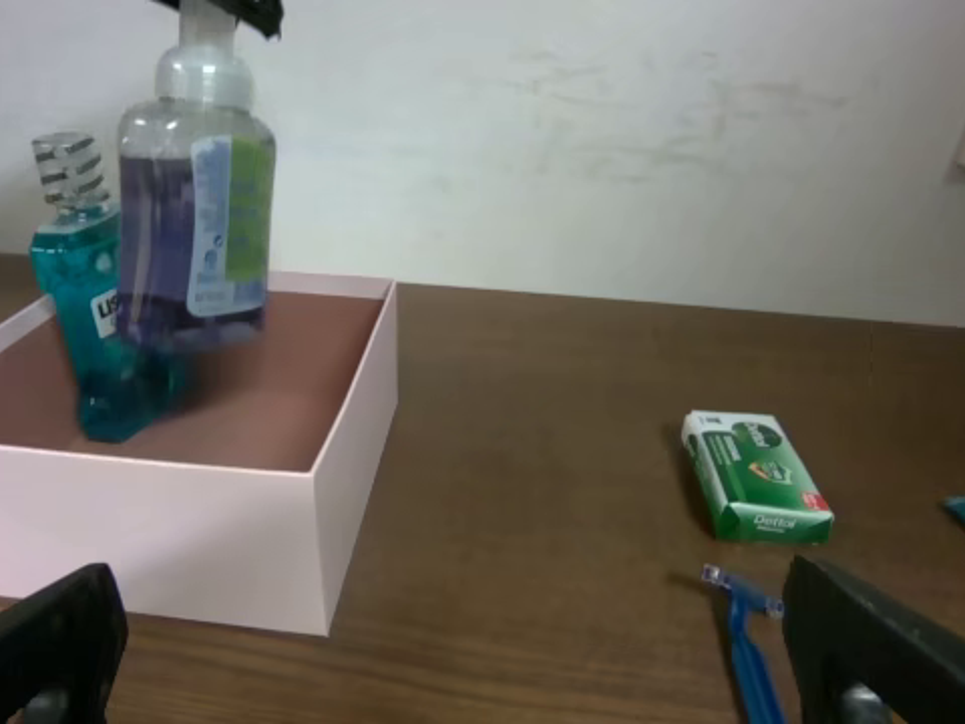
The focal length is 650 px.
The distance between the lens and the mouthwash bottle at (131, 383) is 38.5 centimetres.
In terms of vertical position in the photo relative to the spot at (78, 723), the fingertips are further up.
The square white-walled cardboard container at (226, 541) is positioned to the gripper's left.
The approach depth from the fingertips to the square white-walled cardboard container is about 13.3 centimetres.
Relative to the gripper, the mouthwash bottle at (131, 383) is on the left.
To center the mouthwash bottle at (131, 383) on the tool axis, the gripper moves 18.2 centimetres to the left and 10.1 centimetres down.
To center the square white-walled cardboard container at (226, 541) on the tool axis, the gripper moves 8.5 centimetres to the left and 10.3 centimetres down.
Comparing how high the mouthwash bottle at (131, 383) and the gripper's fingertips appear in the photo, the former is higher.
